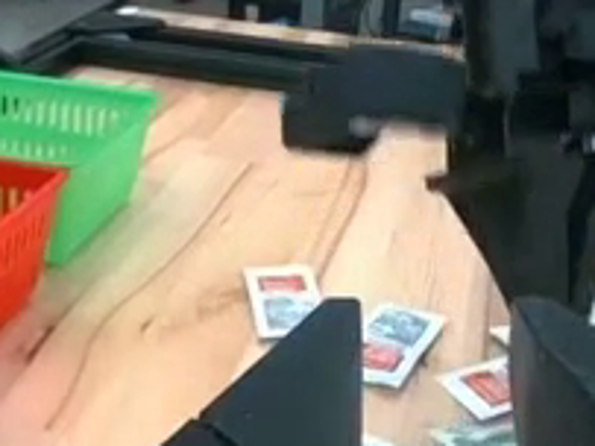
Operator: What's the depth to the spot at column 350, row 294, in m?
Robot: 0.444m
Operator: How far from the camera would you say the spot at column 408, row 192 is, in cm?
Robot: 55.6cm
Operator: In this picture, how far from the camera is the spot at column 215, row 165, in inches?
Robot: 22.5in
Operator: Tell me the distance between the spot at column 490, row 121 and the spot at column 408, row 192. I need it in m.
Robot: 0.258m
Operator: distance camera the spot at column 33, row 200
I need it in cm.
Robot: 38.6cm
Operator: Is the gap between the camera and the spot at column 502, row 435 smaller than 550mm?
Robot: yes
